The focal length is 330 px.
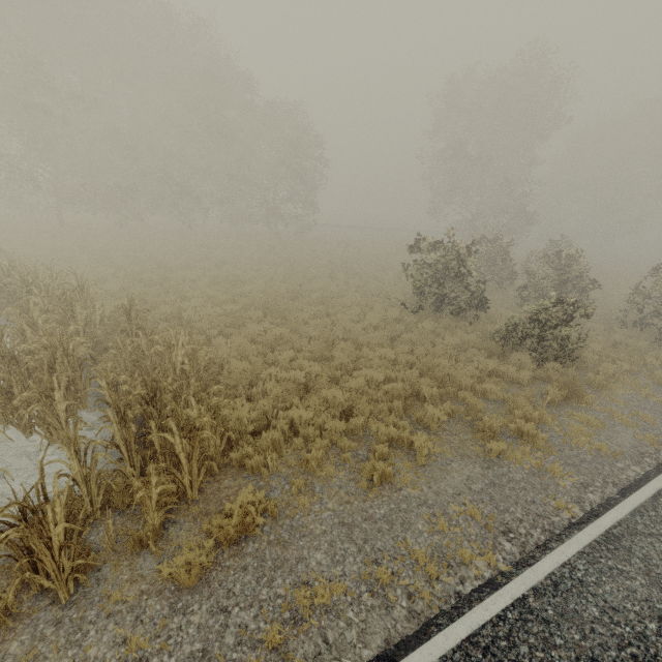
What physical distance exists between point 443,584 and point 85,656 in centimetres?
414

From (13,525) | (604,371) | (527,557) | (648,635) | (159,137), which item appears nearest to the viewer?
(13,525)

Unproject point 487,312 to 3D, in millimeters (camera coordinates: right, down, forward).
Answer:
(7320, -846, 15461)

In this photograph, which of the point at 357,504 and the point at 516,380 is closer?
the point at 357,504

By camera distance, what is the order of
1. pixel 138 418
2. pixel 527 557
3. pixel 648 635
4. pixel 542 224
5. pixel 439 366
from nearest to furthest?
1. pixel 648 635
2. pixel 527 557
3. pixel 138 418
4. pixel 439 366
5. pixel 542 224

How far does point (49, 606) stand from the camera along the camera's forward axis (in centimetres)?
379

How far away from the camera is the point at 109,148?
77.5 ft

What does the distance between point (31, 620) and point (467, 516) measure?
5.81m

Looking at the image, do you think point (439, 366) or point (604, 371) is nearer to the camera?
point (439, 366)

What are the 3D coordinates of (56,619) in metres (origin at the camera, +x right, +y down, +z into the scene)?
(-3.06, 3.21, 3.69)

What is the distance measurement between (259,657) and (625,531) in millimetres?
5690

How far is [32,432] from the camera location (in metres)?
6.48

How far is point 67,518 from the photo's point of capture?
3.72m

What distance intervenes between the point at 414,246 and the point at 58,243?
21957mm

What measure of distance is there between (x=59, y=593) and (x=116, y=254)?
65.8 feet

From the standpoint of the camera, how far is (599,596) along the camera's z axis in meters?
4.26

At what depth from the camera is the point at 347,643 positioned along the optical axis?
12.2 ft

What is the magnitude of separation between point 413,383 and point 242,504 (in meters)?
5.69

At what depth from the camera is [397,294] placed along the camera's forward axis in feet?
54.5

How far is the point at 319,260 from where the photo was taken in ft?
78.4

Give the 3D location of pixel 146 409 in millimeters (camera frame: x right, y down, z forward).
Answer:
(-3251, 1375, 5828)
